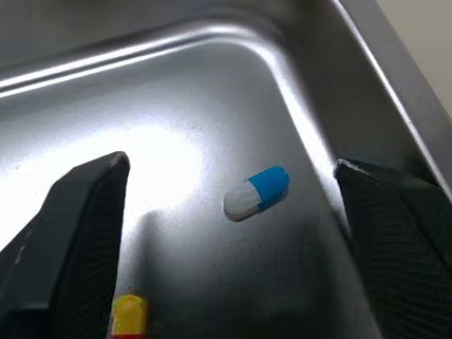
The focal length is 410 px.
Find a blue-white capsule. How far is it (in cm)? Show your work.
Position in the image: (257, 191)
Edges: (224, 210), (289, 177)
Size in pixels = sqrt((289 - 224)**2 + (210 - 177)**2) = 73 px
Real size ~ 2.1 cm
Distance from the camera = focal length * real size / size in pixels = 410 * 2.1 / 73 = 11.8 cm
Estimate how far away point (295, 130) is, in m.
0.127
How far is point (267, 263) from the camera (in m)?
0.113
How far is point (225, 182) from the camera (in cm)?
12.2
